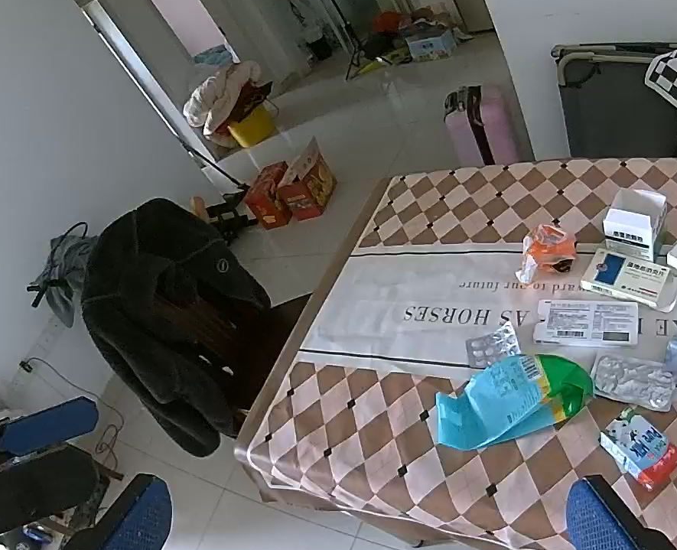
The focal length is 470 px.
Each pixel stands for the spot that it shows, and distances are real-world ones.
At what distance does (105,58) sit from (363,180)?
65.93 inches

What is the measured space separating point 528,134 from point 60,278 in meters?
2.005

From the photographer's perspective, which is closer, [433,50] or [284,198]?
[284,198]

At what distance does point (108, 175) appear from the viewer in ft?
7.611

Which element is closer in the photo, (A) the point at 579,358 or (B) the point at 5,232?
(A) the point at 579,358

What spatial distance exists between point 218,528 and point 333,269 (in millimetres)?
1180

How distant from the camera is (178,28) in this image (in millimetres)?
3745

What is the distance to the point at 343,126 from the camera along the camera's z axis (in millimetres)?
3216

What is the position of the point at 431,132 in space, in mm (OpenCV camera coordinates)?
(517, -824, 2561)

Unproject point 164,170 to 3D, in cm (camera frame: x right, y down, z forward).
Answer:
(-103.6, -64.5, 263.3)

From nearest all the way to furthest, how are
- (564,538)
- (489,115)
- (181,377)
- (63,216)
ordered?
(564,538)
(181,377)
(489,115)
(63,216)

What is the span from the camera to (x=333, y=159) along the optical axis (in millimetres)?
2894

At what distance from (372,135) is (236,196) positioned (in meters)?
0.945

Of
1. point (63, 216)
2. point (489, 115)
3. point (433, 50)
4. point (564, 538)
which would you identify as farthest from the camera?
point (433, 50)

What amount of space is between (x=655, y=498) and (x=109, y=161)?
8.777ft

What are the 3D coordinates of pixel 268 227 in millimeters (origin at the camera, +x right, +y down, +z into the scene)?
(-393, -273, 2633)

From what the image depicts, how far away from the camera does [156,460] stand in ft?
6.056

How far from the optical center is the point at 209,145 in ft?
12.478

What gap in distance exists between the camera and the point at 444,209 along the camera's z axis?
0.814 meters

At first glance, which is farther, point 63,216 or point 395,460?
point 63,216

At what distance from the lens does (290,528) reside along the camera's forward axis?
1350 mm

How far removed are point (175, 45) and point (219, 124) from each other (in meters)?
1.002

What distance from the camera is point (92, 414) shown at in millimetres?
200
